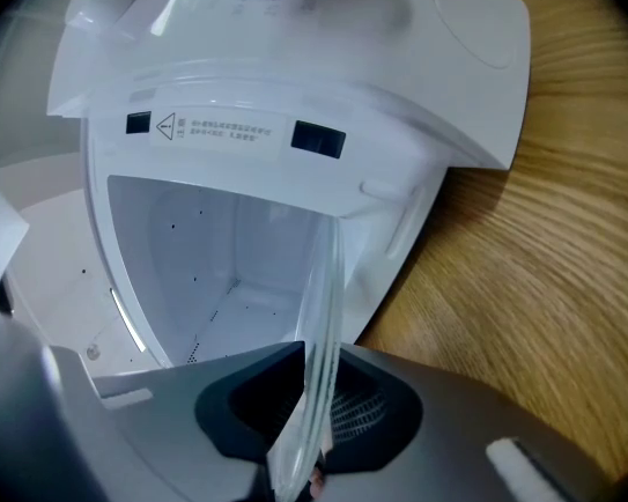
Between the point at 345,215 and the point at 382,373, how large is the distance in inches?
2.96

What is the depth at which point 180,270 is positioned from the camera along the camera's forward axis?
8.36 inches

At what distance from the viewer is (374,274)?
100mm

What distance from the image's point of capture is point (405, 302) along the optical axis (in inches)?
4.33

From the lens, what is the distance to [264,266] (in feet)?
1.304

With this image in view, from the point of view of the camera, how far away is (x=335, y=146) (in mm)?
70

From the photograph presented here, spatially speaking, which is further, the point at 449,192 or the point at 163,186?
the point at 163,186

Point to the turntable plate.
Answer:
(325, 301)

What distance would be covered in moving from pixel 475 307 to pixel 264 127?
12.3 cm

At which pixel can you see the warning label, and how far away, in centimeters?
(223, 130), 6.6 centimeters

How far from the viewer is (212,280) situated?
313 mm

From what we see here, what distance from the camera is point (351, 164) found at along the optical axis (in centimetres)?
7.3

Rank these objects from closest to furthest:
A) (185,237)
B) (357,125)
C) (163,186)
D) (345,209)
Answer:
1. (357,125)
2. (345,209)
3. (163,186)
4. (185,237)

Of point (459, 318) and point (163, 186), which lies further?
point (163, 186)

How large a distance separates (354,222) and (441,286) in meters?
0.060

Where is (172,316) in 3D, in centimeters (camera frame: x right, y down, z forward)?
(-18.7, 8.5, 18.6)

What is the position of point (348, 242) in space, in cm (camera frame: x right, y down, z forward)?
(2.2, -0.6, 11.0)

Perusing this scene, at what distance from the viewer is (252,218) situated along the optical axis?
339mm

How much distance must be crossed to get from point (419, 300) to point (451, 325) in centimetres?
2.9
